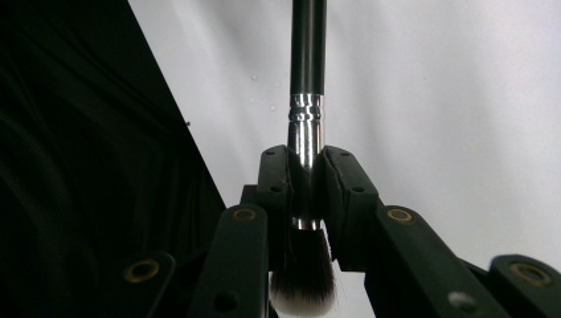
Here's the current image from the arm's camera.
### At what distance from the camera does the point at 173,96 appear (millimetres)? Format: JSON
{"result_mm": 193}

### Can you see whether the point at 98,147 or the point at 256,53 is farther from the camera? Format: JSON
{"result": "point at 98,147"}

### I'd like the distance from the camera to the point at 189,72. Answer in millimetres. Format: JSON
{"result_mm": 188}

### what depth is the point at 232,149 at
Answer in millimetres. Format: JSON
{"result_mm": 193}

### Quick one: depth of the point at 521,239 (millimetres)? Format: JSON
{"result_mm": 177}

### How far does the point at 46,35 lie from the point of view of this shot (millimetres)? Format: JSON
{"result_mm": 275}

